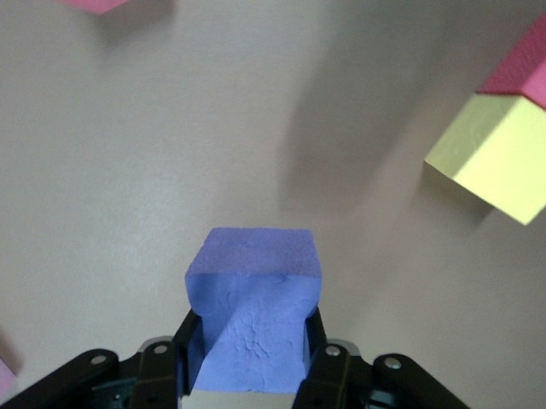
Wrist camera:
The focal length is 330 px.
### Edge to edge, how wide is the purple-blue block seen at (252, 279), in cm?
5 centimetres

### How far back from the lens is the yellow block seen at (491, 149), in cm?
20 centimetres

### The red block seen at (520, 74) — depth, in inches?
8 inches

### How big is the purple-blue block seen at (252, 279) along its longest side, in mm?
77 millimetres

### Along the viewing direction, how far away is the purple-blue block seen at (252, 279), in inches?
5 inches

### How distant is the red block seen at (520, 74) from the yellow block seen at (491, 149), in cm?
5 centimetres

